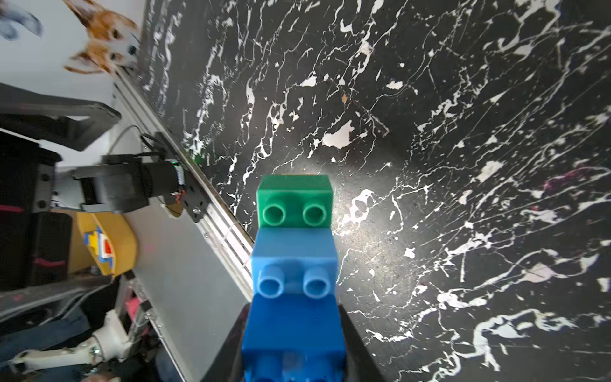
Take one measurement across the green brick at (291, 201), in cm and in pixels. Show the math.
Physical size: about 3.2 cm
Edge pixels: (256, 201), (332, 201)
Apparent size = 332 - 256 = 76 px
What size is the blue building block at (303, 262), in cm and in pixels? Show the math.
Physical size: about 3.1 cm
Edge pixels: (251, 262), (337, 263)
Apparent size = sqrt((337 - 251)^2 + (263 - 262)^2) = 86 px
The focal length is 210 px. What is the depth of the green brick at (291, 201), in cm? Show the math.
Depth = focal length * physical size / apparent size = 210 * 3.2 / 76 = 8.8 cm
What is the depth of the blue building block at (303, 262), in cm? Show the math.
Depth = focal length * physical size / apparent size = 210 * 3.1 / 86 = 7.6 cm
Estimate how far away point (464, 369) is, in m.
0.230
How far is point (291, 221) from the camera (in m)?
0.090
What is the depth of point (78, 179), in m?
0.311
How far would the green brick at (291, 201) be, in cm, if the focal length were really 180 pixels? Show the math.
Depth = focal length * physical size / apparent size = 180 * 3.2 / 76 = 7.6 cm
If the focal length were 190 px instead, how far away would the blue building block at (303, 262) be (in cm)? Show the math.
Depth = focal length * physical size / apparent size = 190 * 3.1 / 86 = 6.8 cm
